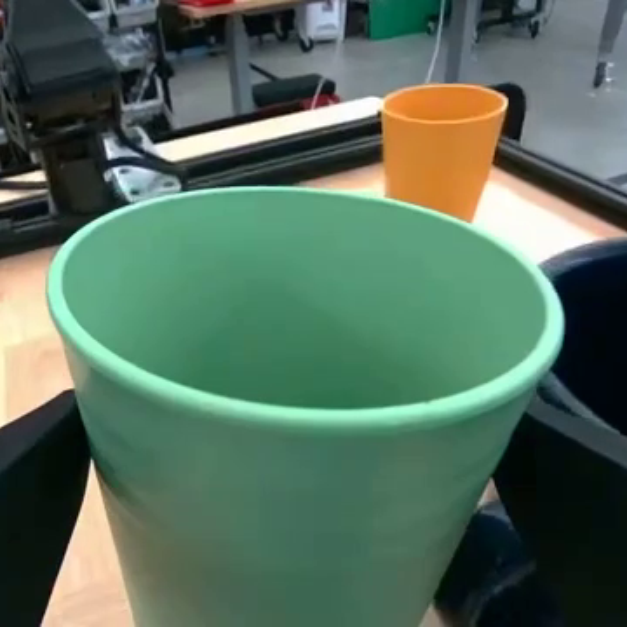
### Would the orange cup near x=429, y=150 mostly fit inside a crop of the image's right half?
yes

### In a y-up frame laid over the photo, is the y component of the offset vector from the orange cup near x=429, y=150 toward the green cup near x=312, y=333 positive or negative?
negative

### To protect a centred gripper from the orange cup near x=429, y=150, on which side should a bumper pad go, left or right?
right

